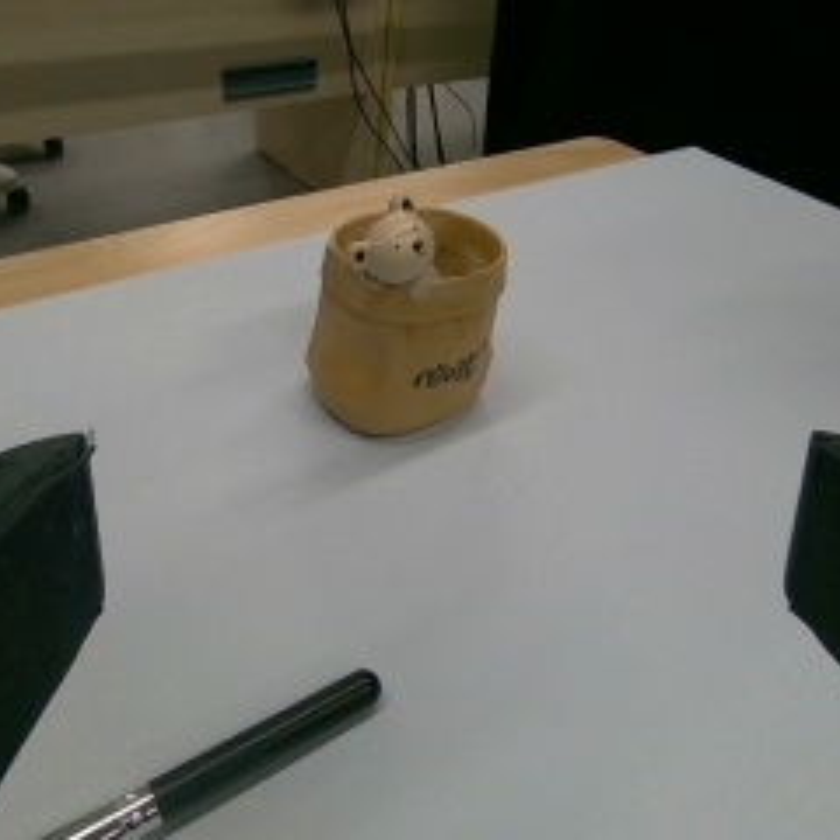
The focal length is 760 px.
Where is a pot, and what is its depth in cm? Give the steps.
Position in the image: (411, 323)
Opposite edges: (321, 304), (490, 336)
Size in the image = √((490 - 321)² + (336 - 304)²) = 172 px
True size ≈ 7.4 cm
Depth = focal length · true size / size in the image = 760 · 7.4 / 172 = 32.7 cm
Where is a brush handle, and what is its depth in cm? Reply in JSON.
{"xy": [257, 750], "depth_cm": 21.9}
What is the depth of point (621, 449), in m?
0.35
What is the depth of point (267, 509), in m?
0.30
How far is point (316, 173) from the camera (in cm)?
201.5
